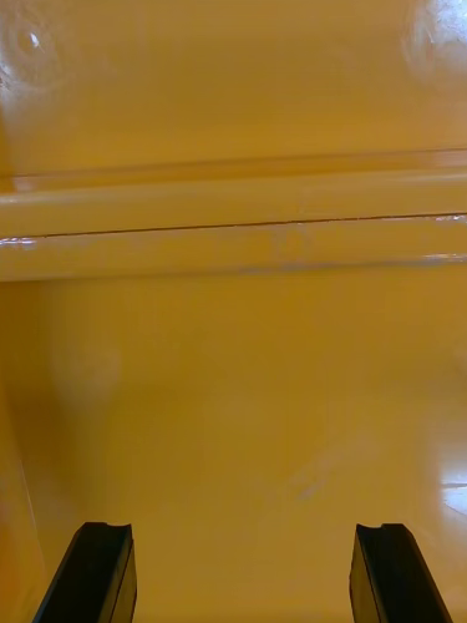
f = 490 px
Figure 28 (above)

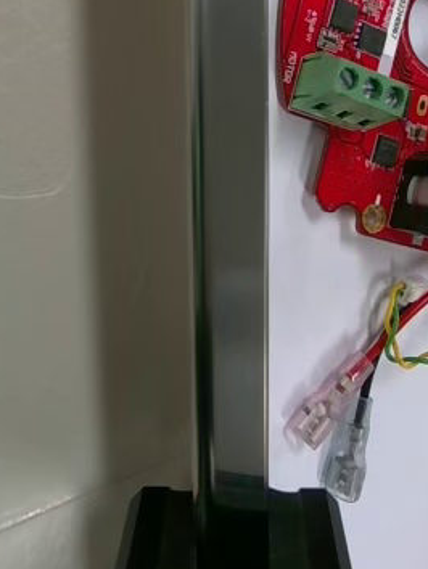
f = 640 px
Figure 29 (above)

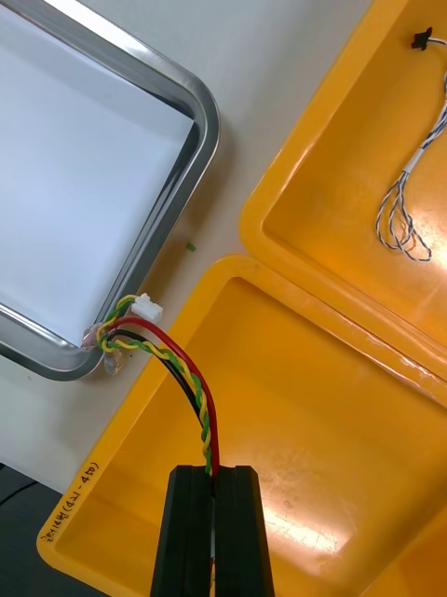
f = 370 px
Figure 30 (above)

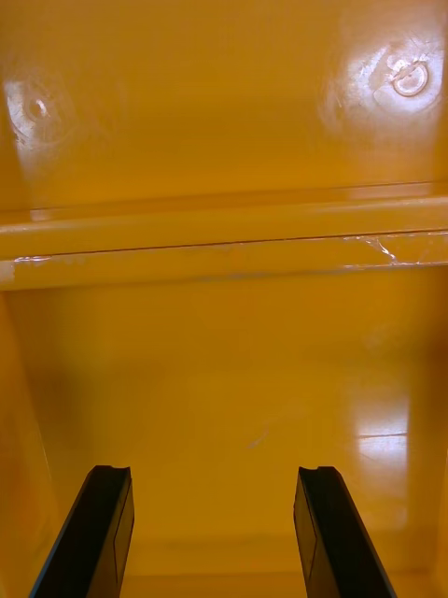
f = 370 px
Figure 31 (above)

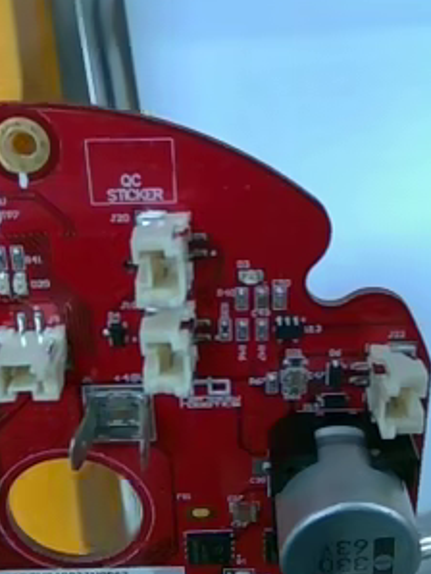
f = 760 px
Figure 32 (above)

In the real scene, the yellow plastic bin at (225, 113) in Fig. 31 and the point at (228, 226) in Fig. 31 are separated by 9 centimetres, point to point.
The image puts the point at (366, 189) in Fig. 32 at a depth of 26 centimetres.
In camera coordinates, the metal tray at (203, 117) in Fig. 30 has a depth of 25 centimetres.
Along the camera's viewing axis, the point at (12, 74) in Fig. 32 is 19 centimetres out.
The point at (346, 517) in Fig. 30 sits 36 centimetres from the camera.
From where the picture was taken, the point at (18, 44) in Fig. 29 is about 9 centimetres away.
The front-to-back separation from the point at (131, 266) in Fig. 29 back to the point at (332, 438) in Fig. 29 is 3 centimetres.
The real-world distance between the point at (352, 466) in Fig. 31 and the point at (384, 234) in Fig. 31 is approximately 19 centimetres.
